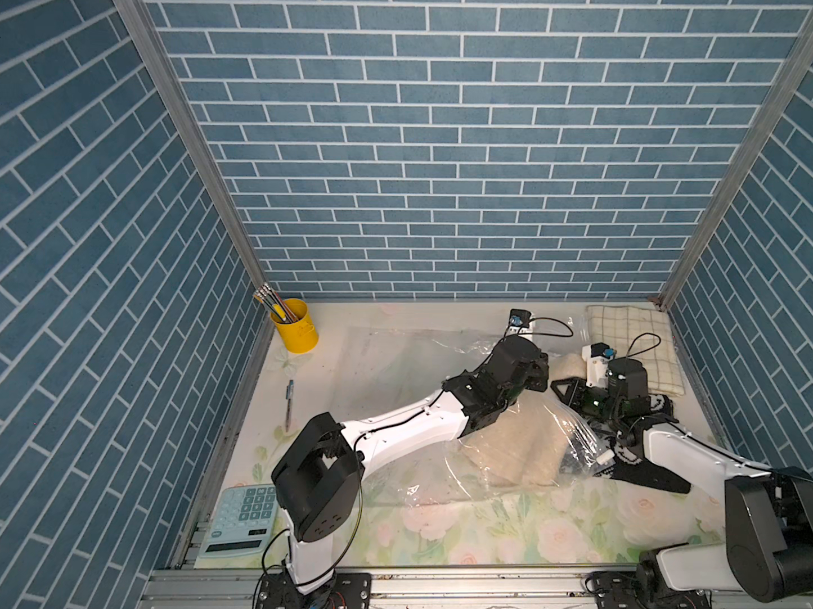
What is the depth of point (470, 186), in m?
0.985
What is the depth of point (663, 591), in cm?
64.9
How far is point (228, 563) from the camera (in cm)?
78.8
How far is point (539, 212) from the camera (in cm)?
103.9
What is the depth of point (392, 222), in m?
1.060
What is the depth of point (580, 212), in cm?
103.9
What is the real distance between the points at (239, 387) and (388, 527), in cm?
56.3
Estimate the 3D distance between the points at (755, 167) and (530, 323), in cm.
66.8
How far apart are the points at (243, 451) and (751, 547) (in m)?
0.933
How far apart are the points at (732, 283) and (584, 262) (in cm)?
35.4
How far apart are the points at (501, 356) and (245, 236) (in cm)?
82.0
